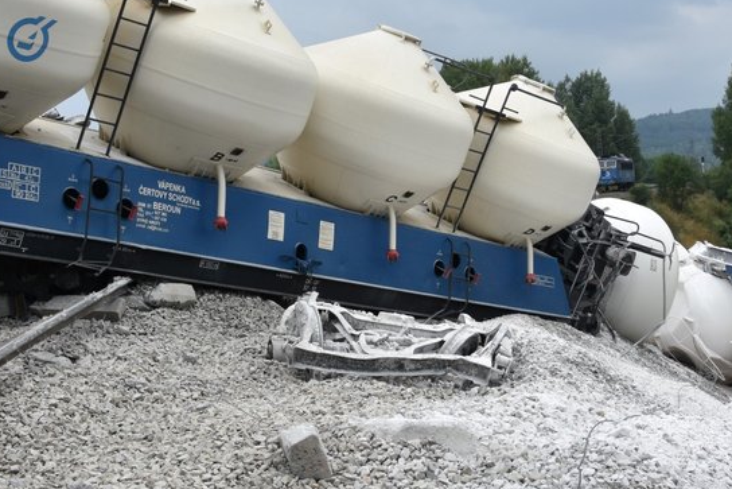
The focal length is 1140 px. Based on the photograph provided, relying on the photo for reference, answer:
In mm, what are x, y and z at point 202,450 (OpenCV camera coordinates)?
(-972, 1218, 6822)

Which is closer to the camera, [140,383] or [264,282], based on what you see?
[140,383]

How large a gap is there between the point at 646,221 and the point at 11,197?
35.0 ft

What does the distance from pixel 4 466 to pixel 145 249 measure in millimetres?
5184

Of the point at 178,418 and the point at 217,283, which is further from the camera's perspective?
the point at 217,283

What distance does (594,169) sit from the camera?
15615mm

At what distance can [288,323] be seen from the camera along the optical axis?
32.4ft

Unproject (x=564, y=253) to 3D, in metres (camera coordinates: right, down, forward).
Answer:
(2.82, 0.13, 16.30)

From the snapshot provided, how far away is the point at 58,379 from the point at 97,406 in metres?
0.58

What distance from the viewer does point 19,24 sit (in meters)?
9.91

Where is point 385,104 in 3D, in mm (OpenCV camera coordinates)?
(224, -1609, 13020)

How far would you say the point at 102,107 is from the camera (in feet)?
39.2

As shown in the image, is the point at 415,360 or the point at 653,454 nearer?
the point at 653,454

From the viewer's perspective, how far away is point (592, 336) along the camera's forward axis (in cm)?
1590

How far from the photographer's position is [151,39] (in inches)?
445

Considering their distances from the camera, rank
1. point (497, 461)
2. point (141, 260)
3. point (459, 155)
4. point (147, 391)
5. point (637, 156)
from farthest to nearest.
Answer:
point (637, 156)
point (459, 155)
point (141, 260)
point (147, 391)
point (497, 461)

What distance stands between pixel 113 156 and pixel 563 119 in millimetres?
6808

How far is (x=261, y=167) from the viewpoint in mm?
14829

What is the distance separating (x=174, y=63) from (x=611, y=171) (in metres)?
28.8

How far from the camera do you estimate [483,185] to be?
1492cm

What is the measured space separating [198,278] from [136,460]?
5.26 m

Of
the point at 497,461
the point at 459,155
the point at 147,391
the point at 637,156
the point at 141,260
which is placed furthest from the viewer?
the point at 637,156

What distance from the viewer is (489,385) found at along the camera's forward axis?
29.2 ft
